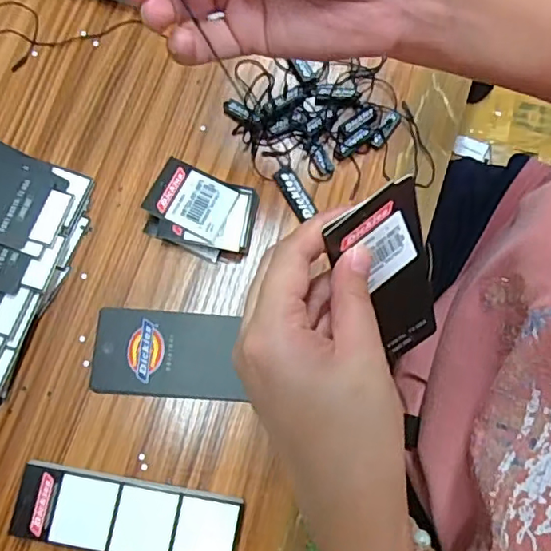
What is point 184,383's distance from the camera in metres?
0.333

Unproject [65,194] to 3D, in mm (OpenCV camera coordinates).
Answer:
(-129, -50, 346)

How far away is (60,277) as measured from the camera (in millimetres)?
344

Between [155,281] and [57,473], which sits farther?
[155,281]

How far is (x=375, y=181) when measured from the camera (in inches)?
14.33

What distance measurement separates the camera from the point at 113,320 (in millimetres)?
340

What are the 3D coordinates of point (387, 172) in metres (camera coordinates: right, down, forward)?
(0.073, -0.067, 0.366)

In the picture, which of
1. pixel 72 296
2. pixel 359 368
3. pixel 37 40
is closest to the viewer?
pixel 359 368

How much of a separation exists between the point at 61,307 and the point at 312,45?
212mm

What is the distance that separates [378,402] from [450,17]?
0.160 m

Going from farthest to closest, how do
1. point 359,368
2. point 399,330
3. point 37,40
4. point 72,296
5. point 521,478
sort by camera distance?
point 37,40, point 72,296, point 399,330, point 521,478, point 359,368

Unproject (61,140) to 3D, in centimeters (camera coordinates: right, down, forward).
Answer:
(-13.8, -8.7, 36.4)

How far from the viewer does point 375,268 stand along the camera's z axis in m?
0.264

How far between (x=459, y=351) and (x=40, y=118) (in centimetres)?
30.3

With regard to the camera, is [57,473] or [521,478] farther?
[57,473]

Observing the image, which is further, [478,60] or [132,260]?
[132,260]

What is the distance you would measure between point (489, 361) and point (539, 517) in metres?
0.111

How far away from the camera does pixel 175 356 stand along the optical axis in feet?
1.104

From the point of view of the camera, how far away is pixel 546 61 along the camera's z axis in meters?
0.269

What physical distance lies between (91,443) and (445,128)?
0.296 meters

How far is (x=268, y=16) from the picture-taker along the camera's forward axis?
23.8cm

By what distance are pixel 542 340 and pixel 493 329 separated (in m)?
0.071

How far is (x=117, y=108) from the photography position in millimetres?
369
